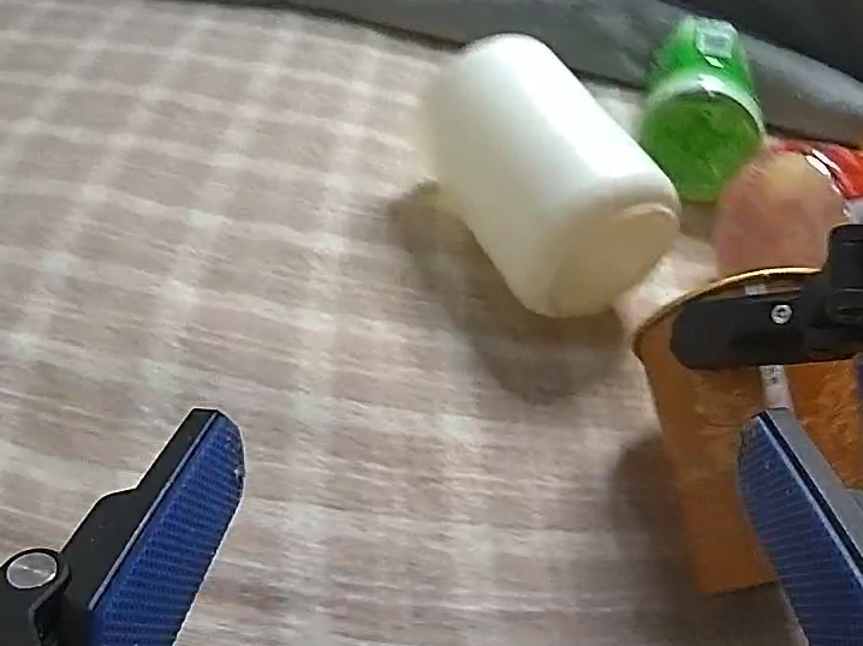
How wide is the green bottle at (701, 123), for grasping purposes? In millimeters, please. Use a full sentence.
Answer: The green bottle at (701, 123) is approximately 59 mm in width.
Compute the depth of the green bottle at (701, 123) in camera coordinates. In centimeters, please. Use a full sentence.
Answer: The camera sees the green bottle at (701, 123) at a depth of 35.1 cm.
